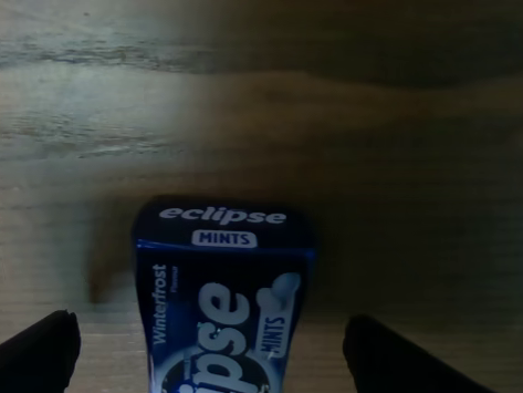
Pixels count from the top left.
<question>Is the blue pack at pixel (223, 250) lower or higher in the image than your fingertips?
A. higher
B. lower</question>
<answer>A.</answer>
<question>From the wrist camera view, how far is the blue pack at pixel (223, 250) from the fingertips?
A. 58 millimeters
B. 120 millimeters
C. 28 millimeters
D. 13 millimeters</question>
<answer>C.</answer>
